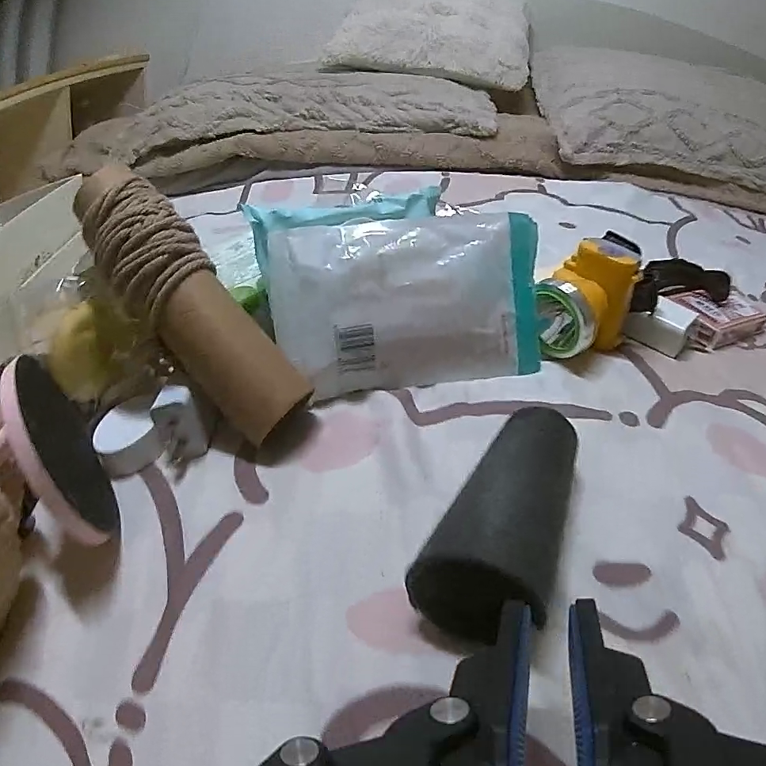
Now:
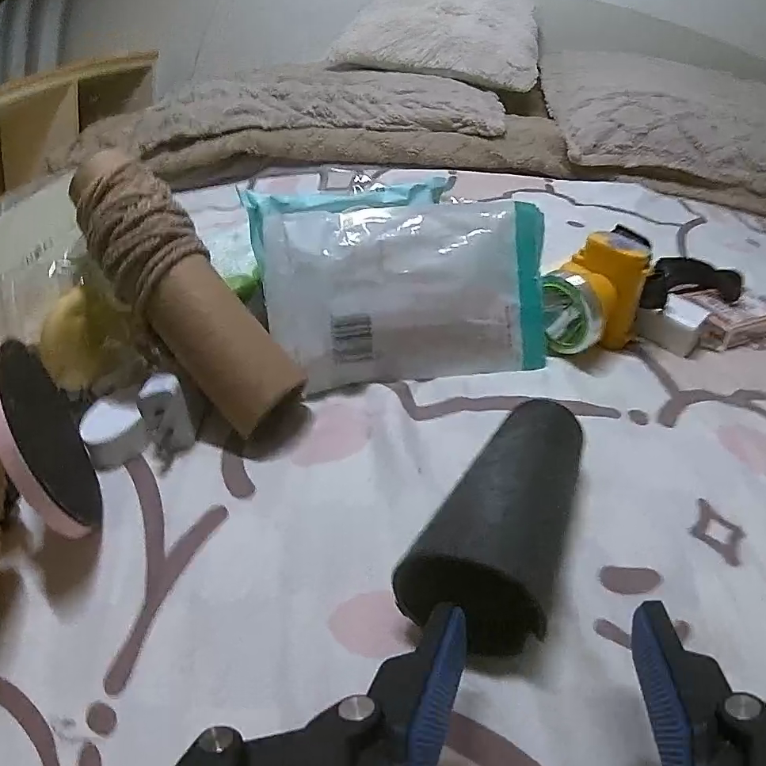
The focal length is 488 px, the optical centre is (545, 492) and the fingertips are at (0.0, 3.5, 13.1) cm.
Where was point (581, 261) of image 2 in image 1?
[573, 267]
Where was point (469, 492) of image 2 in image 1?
[473, 497]
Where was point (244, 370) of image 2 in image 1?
[254, 382]
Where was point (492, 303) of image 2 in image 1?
[489, 313]
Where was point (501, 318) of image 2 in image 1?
[497, 326]
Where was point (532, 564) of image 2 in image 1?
[533, 563]
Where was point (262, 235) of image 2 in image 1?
[267, 250]
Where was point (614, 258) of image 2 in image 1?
[605, 265]
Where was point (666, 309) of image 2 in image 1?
[656, 311]
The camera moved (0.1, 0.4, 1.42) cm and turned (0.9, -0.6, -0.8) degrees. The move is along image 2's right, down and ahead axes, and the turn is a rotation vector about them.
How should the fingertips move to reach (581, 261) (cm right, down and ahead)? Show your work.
Match in image 1: (573, 267)
Lens distortion: too large to triangulate
Depth by eye ≈ 28.2 cm
Right of the camera ≈ 2.3 cm
Down from the camera ≈ -14.6 cm
From the fingertips = (right, down, depth) - fingertips = (2.3, -14.6, 28.2) - (0.0, 3.5, 13.1) = (2.3, -18.1, 15.1) cm
Between the fingers? no
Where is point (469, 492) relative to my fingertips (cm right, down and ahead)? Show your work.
Match in image 1: (473, 497)
Lens distortion: small
With the camera's turn undone = (473, 497) rotated by (-0.9, 0.6, 0.8) degrees = (478, 504)
Shift in y = 504 - 492 = 12 px
Pixels from centre = 504 - 492 = 12 px
Depth = (focal length × move down - pixels from centre × move ahead) / shift = (488 × 0.4 - 12 × 1.42) / 12 = (195.2 - 17.04) / 12 = 178.16 / 12 = 14.8 cm
Right of the camera = (x - centre x) × depth / focal length = (469 - 545) × 14.8 / 488 = -2.3 cm
Down from the camera = (y - centre y) × depth / focal length = (492 - 492) × 14.8 / 488 = 0.0 cm
From the fingertips = (right, down, depth) - fingertips = (-2.3, 0.0, 14.8) - (0.0, 3.5, 13.1) = (-2.3, -3.5, 1.7) cm
Between the fingers? no
